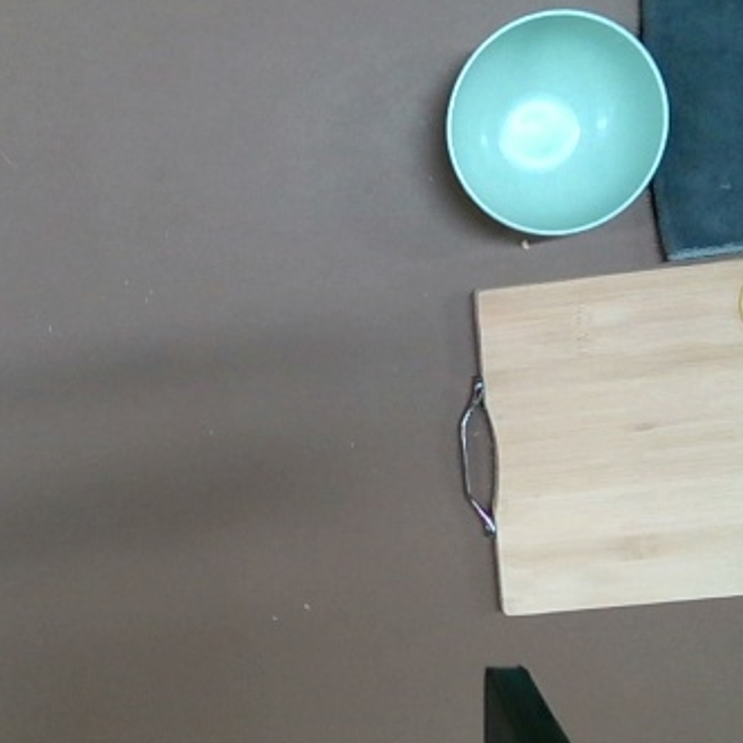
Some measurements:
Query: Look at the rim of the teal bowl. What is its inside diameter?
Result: 4.9 inches
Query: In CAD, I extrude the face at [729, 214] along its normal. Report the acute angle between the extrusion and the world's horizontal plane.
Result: 85°
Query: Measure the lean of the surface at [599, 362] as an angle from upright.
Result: 90°
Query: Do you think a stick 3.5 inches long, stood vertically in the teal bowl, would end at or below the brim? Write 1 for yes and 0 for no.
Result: 0
